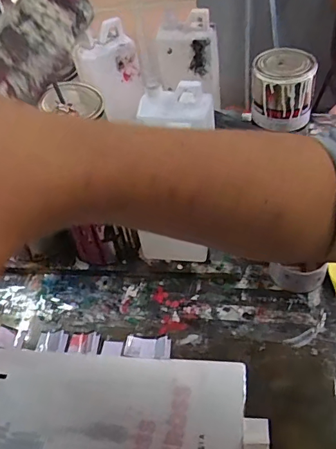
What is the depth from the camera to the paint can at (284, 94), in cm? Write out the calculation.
Opposite edges: (284, 47), (284, 132)
Real span across the view ~ 15.1 cm
Span in the image = 132 - 47 = 85 px
Focal length ~ 430 px
Depth = focal length * real span / span in the image = 430 * 15.1 / 85 = 76.4 cm
